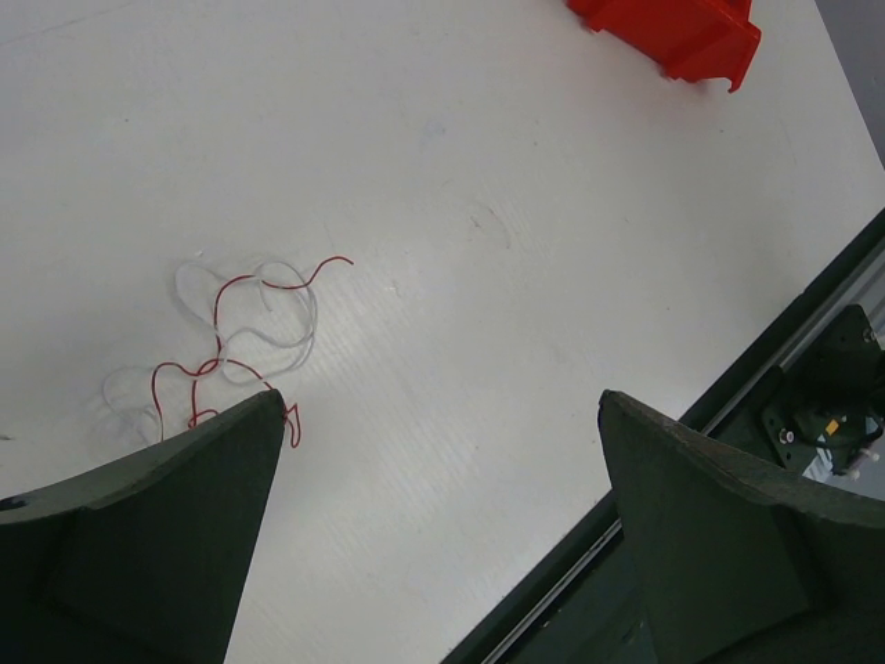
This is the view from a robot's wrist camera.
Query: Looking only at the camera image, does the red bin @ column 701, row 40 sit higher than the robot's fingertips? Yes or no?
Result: Yes.
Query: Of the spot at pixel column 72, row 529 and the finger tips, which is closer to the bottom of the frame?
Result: The spot at pixel column 72, row 529 is nearer the bottom of the frame than the finger tips.
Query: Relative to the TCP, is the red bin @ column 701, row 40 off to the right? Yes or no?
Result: Yes.
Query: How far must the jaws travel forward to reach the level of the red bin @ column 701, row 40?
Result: I'd say 0.38 m.
